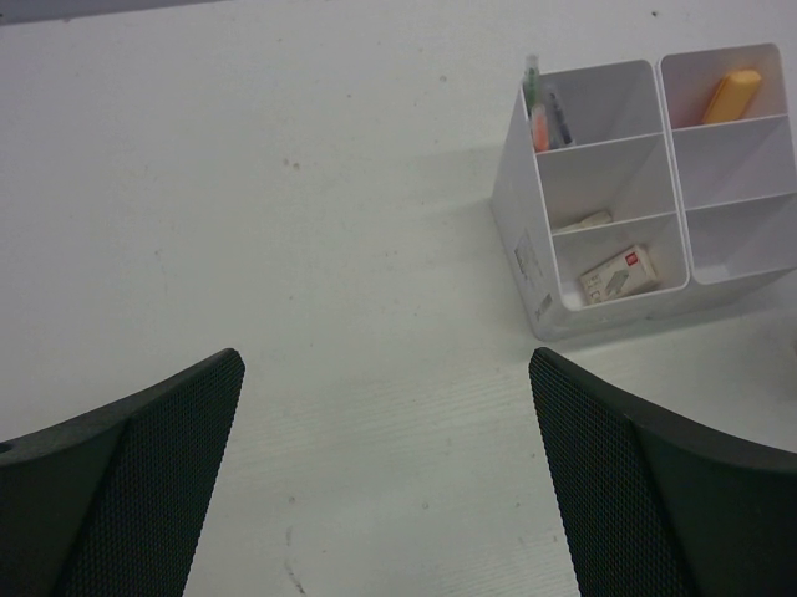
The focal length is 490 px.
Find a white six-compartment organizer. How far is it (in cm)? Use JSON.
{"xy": [704, 195], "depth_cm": 41.3}
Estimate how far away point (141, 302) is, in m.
0.391
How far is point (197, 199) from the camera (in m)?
0.431
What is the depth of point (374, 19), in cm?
52.6
